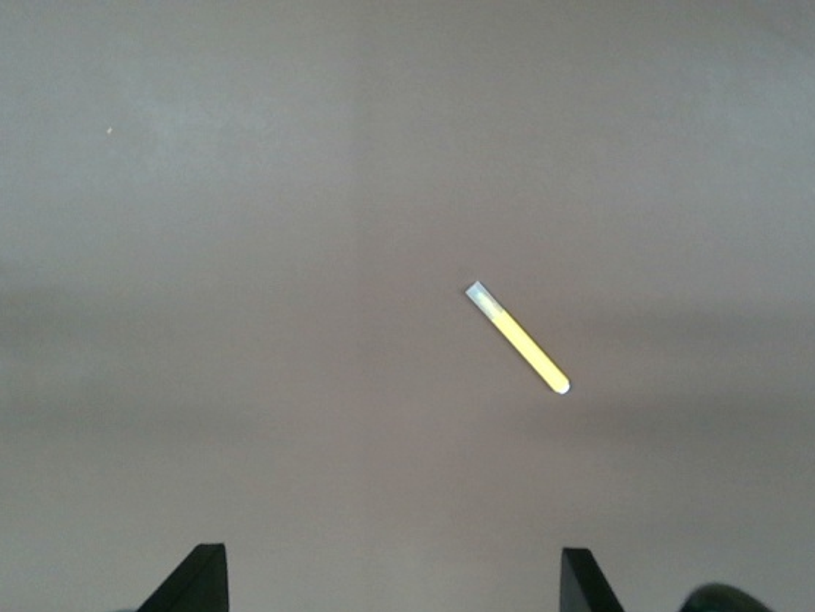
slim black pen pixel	Not visible.
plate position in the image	No plate in view.
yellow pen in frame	Yes.
